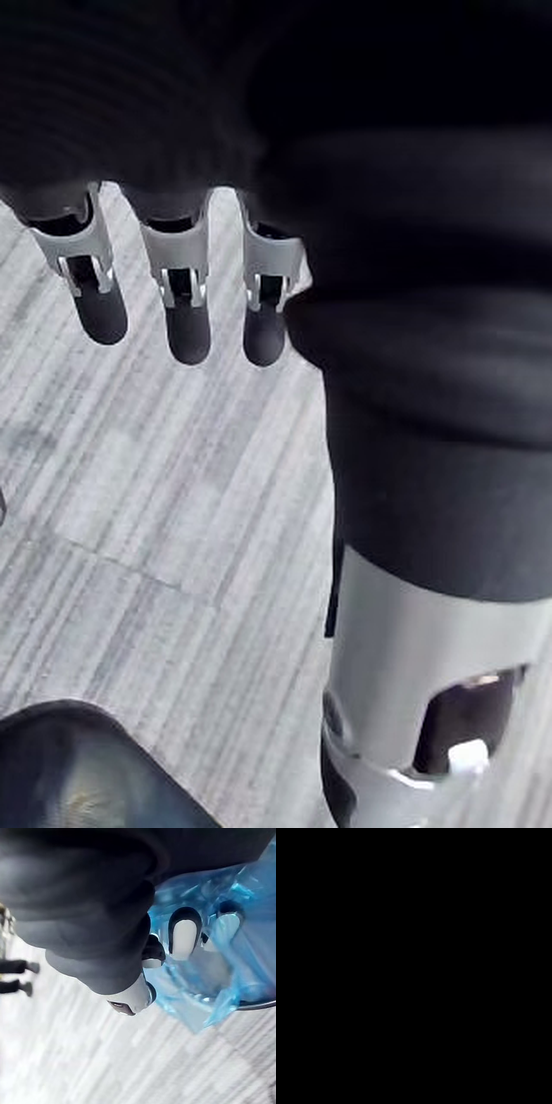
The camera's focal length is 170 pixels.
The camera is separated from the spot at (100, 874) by 0.043 m.
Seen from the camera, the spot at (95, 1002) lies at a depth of 0.907 m.
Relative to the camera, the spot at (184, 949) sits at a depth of 0.104 m.
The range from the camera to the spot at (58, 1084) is 1.033 m.
